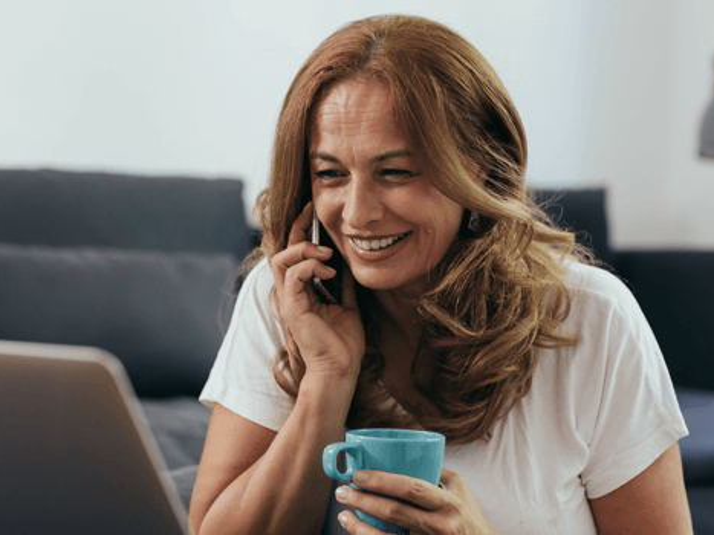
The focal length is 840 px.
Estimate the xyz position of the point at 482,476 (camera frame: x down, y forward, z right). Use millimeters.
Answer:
(237, 951, 142)

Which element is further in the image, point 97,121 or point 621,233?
point 621,233

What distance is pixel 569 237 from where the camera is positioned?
110 cm

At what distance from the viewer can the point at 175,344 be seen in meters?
1.82

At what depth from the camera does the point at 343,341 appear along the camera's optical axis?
0.97 m

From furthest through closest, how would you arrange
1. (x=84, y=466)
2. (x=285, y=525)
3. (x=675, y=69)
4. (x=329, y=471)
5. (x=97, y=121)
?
(x=675, y=69) > (x=97, y=121) > (x=285, y=525) > (x=329, y=471) > (x=84, y=466)

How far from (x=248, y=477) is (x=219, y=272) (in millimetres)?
1082

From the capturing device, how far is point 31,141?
225cm

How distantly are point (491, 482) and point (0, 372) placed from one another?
638 millimetres

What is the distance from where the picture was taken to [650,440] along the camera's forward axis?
3.05 ft

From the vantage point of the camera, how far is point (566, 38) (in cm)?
283

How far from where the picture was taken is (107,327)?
1.76m

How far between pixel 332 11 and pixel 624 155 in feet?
3.80

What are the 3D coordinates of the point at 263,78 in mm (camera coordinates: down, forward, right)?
(-559, 2471, -276)

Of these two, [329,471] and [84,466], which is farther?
[329,471]

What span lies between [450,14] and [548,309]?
1.85 m

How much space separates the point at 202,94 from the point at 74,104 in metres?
0.36

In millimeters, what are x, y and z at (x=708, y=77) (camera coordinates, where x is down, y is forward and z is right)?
(-631, 2788, 1165)

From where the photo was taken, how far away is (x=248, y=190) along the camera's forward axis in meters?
2.43

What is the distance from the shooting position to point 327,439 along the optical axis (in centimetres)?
92

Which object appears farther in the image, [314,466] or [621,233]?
[621,233]

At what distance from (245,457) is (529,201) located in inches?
19.4

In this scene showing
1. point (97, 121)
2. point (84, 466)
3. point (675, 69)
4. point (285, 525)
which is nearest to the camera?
point (84, 466)
